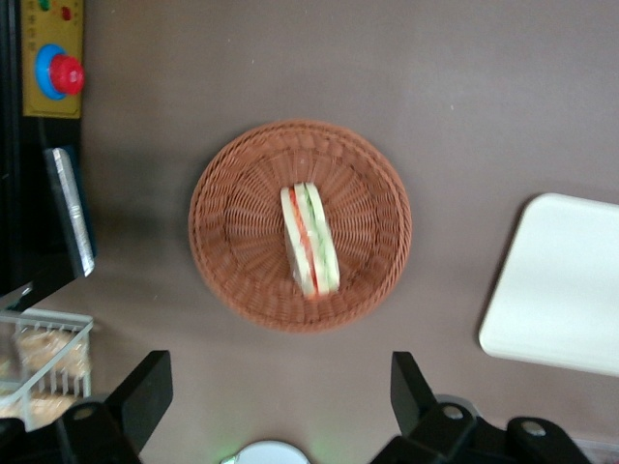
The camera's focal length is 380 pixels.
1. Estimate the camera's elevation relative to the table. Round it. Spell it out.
twenty-one inches
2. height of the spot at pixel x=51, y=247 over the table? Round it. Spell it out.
three inches
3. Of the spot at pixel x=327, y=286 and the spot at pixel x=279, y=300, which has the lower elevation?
the spot at pixel x=279, y=300
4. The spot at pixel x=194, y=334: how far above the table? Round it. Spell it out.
zero inches
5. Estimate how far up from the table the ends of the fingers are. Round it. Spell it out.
fifteen inches
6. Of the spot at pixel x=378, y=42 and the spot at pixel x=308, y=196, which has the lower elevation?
the spot at pixel x=378, y=42
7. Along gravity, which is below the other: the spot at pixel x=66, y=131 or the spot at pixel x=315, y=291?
the spot at pixel x=66, y=131
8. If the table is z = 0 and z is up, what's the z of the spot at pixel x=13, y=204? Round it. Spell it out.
five inches
